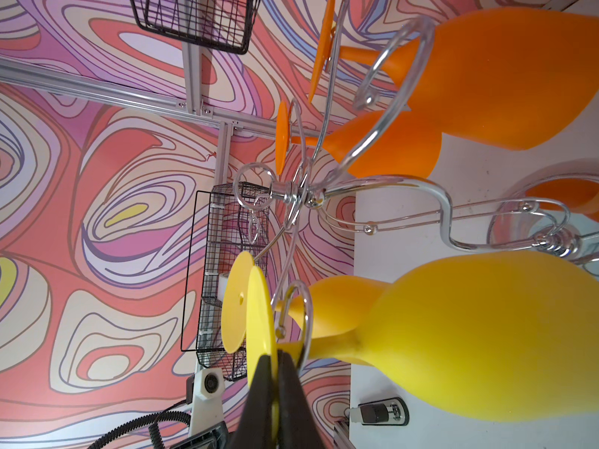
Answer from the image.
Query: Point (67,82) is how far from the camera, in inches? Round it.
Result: Looks like 20 inches.
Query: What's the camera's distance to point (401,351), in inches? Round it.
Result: Maybe 5 inches.
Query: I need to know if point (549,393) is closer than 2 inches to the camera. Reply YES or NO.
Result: NO.
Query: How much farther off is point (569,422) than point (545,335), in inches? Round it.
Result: 7 inches, approximately.
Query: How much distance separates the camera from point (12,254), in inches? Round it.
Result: Roughly 18 inches.
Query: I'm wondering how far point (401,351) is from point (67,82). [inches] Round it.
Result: Roughly 31 inches.
